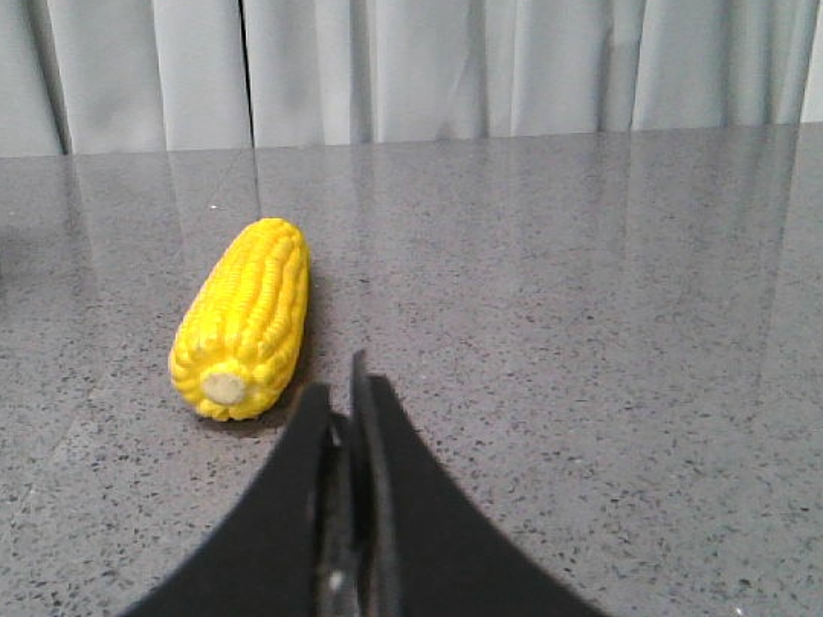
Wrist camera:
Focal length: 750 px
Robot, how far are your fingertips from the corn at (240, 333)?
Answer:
183 millimeters
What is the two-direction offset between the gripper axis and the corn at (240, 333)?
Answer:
40 millimeters left, then 70 millimeters down
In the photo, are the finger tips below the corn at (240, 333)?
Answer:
yes
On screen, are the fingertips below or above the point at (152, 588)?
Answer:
above
